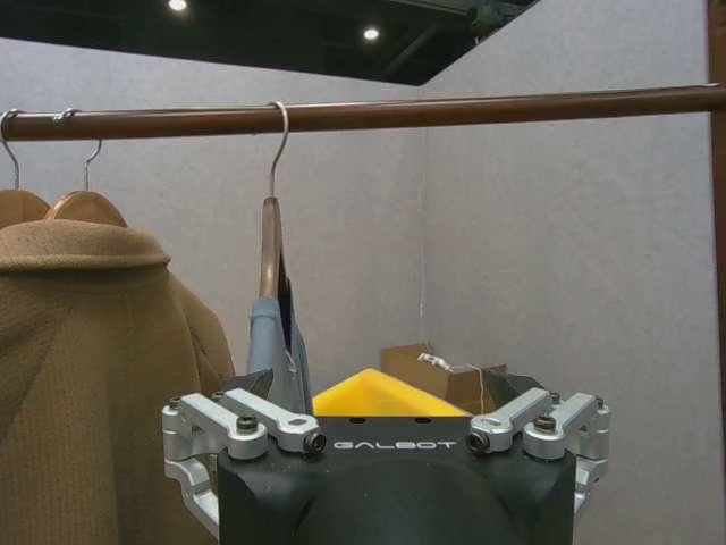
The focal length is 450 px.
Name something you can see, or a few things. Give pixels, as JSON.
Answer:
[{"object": "hanger hook", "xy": [286, 123]}, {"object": "bar", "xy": [454, 110]}]

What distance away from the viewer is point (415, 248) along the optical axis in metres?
1.295

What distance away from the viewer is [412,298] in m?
1.292
